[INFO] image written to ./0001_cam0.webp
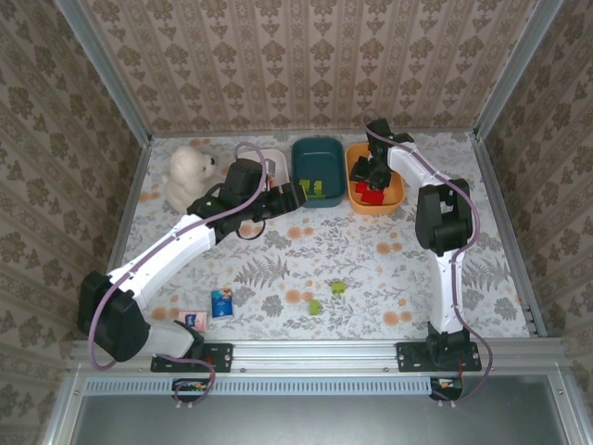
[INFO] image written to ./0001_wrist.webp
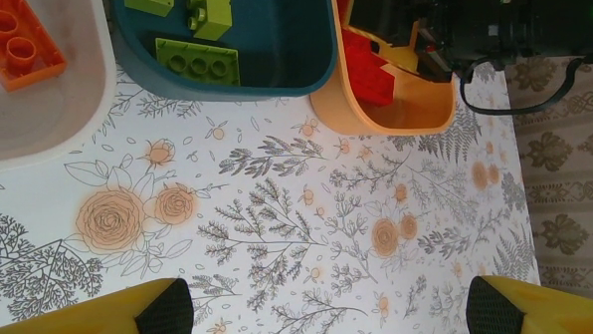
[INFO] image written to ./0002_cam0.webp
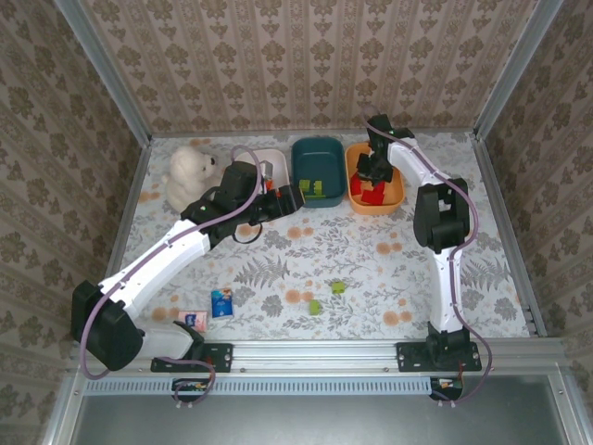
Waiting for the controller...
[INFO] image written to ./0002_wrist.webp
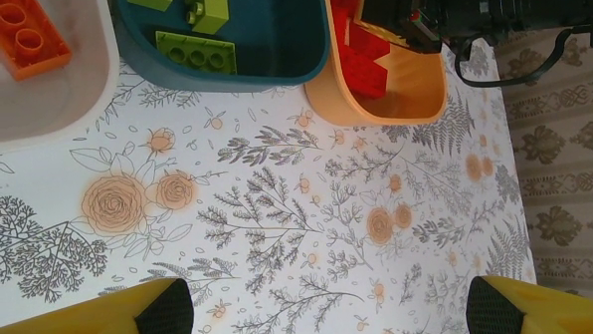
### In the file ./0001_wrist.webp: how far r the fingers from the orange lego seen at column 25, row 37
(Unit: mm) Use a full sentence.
The orange lego seen at column 25, row 37 is located 235 millimetres from the end effector's fingertips.

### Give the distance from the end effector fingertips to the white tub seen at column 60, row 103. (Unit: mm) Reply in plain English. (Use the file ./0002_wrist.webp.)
Distance from the fingertips to the white tub seen at column 60, row 103: 240 millimetres.

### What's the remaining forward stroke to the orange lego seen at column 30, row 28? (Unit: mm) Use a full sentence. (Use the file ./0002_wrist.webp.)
The approach-axis offset between the TCP and the orange lego seen at column 30, row 28 is 172 millimetres.

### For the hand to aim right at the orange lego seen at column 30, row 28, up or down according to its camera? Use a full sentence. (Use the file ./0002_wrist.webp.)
In the gripper's camera frame, the direction toward the orange lego seen at column 30, row 28 is up.

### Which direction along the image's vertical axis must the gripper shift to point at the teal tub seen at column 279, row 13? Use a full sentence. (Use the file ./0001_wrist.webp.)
To face the teal tub seen at column 279, row 13 head-on, the arm should shift in its camera frame up.

